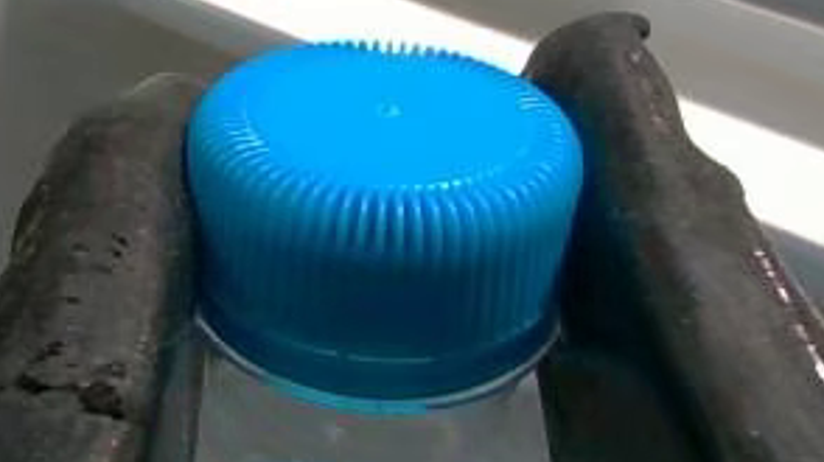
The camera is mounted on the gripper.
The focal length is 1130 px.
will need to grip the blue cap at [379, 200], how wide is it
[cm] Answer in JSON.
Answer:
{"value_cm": 2.6}
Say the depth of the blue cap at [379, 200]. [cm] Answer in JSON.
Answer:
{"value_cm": 7.2}
